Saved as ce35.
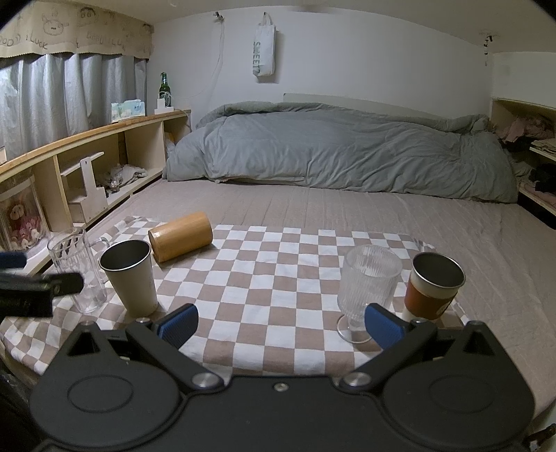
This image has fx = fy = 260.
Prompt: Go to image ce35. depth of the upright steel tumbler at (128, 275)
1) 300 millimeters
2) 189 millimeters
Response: 1

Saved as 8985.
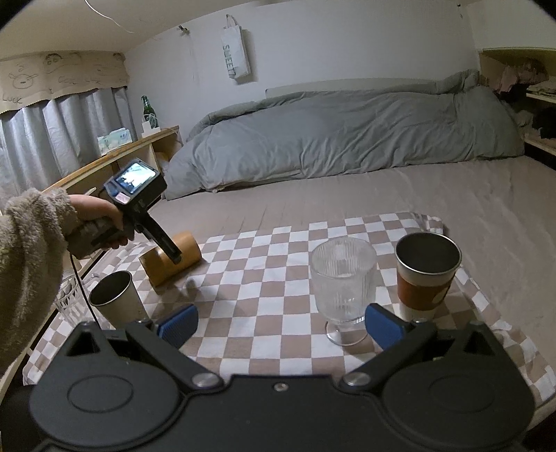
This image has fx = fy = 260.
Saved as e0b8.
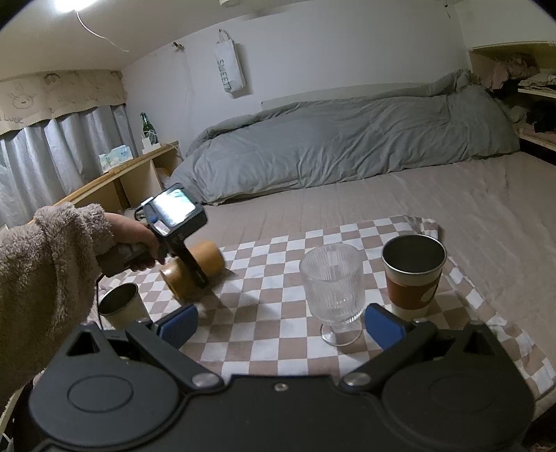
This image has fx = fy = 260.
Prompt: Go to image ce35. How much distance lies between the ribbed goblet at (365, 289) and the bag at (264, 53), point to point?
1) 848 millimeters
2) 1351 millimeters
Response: 2

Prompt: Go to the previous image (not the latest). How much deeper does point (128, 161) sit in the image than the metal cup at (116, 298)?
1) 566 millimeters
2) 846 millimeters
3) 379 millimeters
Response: 2

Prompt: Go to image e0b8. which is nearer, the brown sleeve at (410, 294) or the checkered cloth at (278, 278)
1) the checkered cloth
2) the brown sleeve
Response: 2

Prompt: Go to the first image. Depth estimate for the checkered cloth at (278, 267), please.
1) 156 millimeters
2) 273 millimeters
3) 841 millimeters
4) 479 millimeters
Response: 4

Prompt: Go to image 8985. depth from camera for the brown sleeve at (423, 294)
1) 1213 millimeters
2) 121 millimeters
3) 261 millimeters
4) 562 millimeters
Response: 3

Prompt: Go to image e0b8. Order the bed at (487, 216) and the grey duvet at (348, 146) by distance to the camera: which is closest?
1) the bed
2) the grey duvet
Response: 1

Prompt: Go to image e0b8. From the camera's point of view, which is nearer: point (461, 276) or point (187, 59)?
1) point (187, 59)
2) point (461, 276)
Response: 2

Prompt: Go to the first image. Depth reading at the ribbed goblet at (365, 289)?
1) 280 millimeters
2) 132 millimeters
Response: 1

